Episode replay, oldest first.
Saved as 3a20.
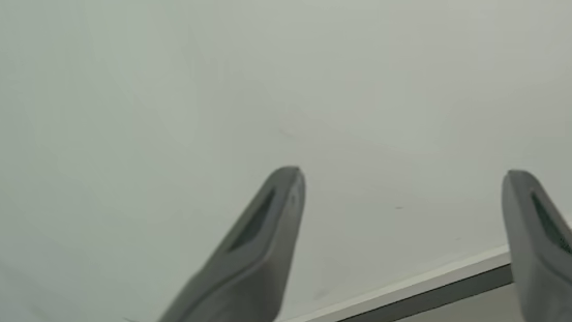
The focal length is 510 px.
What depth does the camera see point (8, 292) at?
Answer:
1.020 m.
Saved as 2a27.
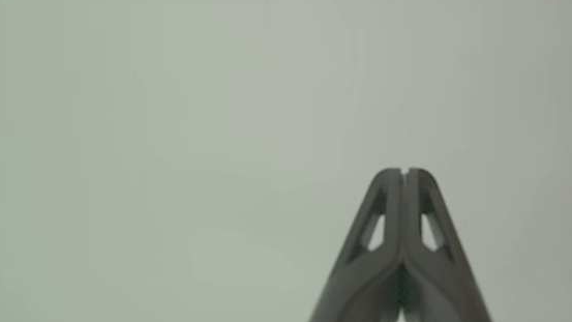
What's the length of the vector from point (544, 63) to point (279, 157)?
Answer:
0.308 m.
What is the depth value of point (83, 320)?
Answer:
0.737 m.
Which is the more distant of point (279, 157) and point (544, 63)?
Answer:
Point (279, 157).
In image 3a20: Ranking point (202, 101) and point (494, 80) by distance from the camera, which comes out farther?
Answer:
Point (202, 101).
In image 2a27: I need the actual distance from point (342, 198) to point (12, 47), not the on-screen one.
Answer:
0.375 m.
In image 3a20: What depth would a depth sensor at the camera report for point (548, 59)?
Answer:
0.519 m.
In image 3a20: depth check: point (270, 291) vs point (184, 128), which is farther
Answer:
Point (184, 128).
